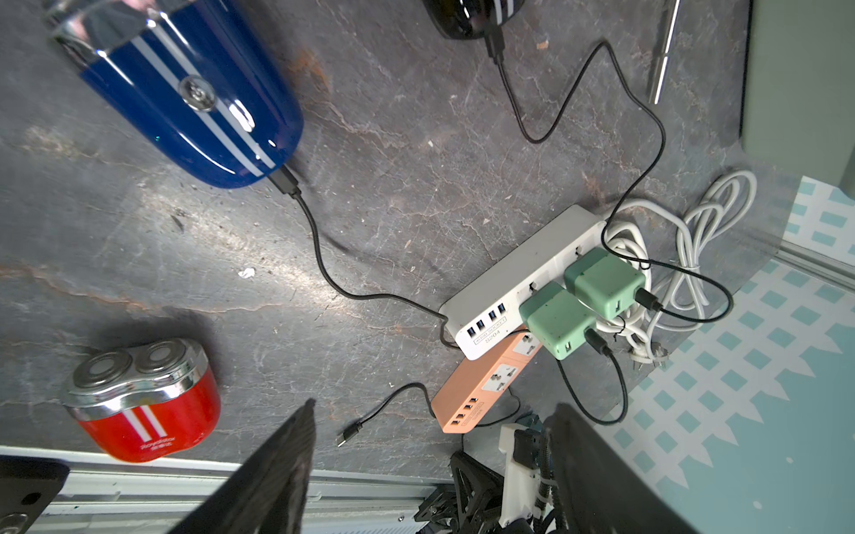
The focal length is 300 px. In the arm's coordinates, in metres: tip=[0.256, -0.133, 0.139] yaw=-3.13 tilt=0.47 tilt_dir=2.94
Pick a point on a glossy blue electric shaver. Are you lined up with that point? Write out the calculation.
Glossy blue electric shaver: at (194, 92)
Where the gripper would land: (343, 242)
Error right in the picture: about -0.045 m
Error up in the picture: about 0.085 m
Picture right, in the arm's axes = (cos(yaw), sin(yaw)) = (cos(-3.13), sin(-3.13)) = (-1.000, -0.012)
Picture up, in the arm's axes = (-sin(yaw), cos(yaw)) = (0.012, -1.000)
Move = error right * picture right + error up * picture up = -0.045 * (-1.000, -0.012) + 0.085 * (0.012, -1.000) = (0.046, -0.084) m
Target = tip + move = (0.256, -0.133) + (0.046, -0.084) = (0.302, -0.217) m
Distance to move = sqrt(0.046^2 + (-0.084)^2) = 0.096 m
Lined up (within 0.02 m)? 0.096 >= 0.02, so no
